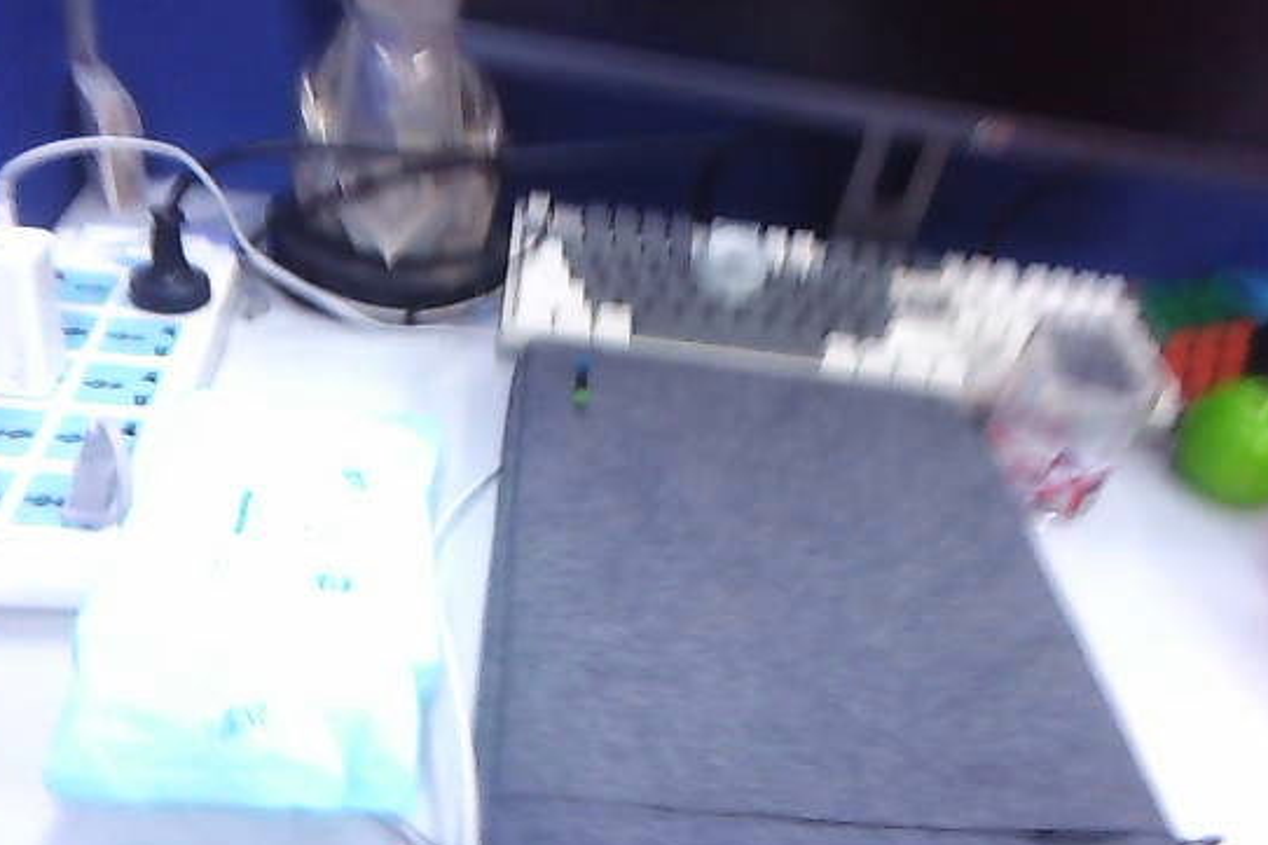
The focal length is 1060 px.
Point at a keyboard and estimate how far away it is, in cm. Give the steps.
Location: (618, 277)
Endpoints: (511, 267), (1155, 347)
Apparent size = sqrt((1155 - 511)^2 + (347 - 267)^2) = 649 px
Actual size ≈ 43.5 cm
Depth = focal length * actual size / apparent size = 1060 * 43.5 / 649 = 71.0 cm
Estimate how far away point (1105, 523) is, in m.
0.630
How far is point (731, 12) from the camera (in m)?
0.560
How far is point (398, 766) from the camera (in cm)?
35.3
